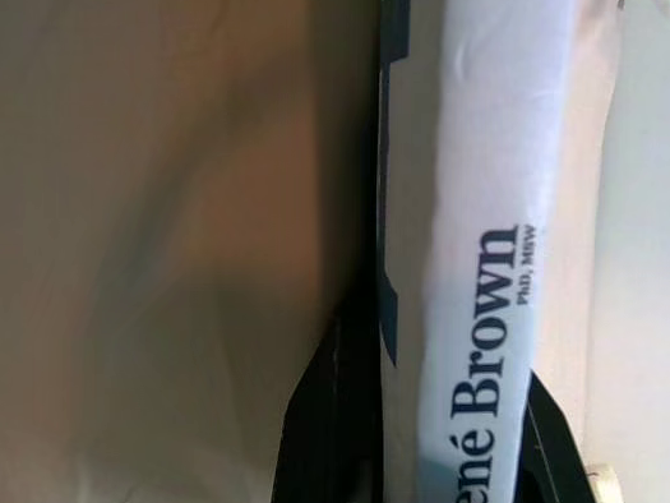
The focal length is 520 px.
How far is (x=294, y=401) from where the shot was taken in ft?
0.237

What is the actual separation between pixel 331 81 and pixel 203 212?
30 mm

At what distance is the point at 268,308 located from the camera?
3.29 inches

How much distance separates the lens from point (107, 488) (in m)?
0.111

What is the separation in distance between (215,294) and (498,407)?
0.050 meters

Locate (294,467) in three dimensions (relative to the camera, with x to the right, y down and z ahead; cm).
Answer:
(-0.5, 2.7, 6.6)

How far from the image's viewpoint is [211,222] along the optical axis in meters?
0.085

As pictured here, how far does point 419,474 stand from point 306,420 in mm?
17

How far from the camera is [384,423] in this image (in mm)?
68

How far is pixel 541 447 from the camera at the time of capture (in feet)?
0.228

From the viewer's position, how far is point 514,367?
5.8 centimetres

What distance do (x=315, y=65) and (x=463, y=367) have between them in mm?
45

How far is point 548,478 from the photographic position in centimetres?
6.6

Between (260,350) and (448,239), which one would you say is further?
(260,350)

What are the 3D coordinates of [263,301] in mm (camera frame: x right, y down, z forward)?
(-11, 8, 84)

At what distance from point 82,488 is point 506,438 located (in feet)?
0.311

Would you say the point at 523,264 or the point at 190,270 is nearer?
the point at 523,264

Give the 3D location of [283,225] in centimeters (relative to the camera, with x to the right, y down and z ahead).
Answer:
(-0.8, -0.4, 8.0)

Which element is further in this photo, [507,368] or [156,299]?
[156,299]

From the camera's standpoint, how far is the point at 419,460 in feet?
0.198
